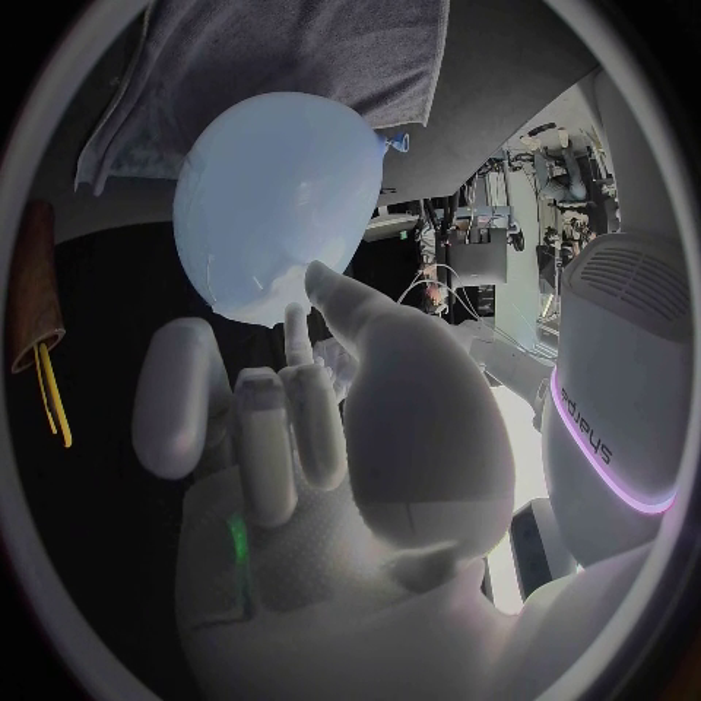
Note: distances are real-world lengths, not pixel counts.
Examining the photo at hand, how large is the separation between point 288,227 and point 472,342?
1.722 feet

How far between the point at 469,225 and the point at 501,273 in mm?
373

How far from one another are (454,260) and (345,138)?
1.461m

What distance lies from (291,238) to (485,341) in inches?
20.76

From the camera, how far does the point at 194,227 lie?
10.2cm

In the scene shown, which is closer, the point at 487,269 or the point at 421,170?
the point at 421,170

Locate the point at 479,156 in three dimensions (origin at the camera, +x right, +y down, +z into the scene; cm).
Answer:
(27.0, -31.1, 26.7)

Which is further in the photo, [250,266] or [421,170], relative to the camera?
[421,170]

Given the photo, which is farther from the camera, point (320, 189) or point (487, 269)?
point (487, 269)

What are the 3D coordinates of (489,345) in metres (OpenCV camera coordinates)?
(0.384, -0.010, 0.441)

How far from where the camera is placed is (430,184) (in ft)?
1.436

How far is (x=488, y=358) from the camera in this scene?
1.444 ft

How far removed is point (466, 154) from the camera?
0.871ft

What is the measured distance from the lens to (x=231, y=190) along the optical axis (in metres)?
0.094

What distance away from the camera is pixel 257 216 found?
10.8cm

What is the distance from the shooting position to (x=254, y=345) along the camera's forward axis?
908mm

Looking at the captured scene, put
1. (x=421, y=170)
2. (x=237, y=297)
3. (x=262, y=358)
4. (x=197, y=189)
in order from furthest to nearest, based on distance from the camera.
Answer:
1. (x=262, y=358)
2. (x=421, y=170)
3. (x=237, y=297)
4. (x=197, y=189)

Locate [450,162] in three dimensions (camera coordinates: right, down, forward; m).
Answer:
(0.224, -0.319, 0.312)

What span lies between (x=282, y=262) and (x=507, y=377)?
543 millimetres

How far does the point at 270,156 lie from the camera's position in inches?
3.64

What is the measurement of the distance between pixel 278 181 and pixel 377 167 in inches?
3.29

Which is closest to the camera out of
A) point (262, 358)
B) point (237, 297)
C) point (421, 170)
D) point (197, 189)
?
point (197, 189)

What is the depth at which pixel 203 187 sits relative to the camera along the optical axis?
9.0 centimetres
